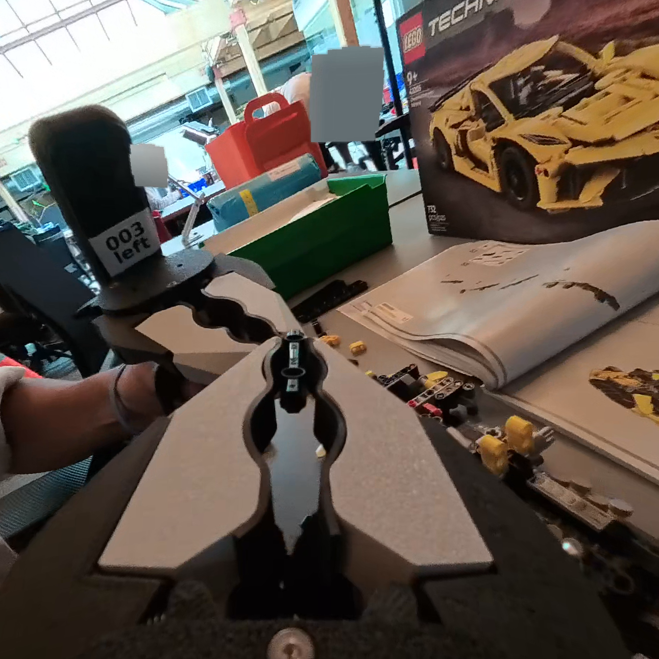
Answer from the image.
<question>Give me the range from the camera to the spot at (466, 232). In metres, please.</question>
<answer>0.576</answer>
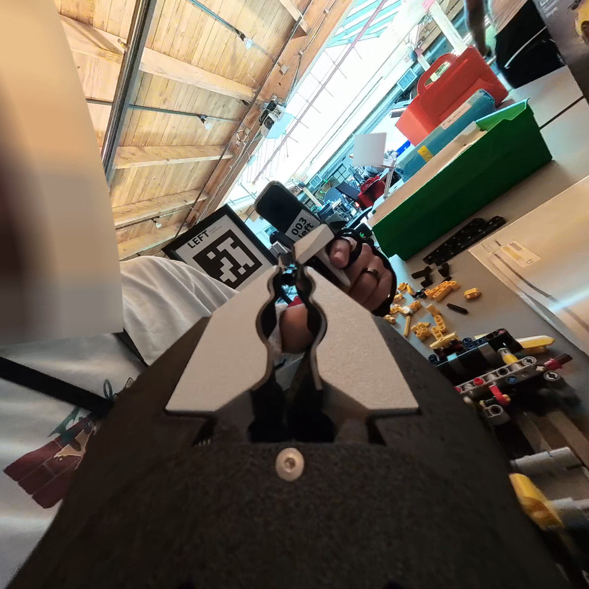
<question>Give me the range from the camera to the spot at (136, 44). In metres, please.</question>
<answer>2.118</answer>
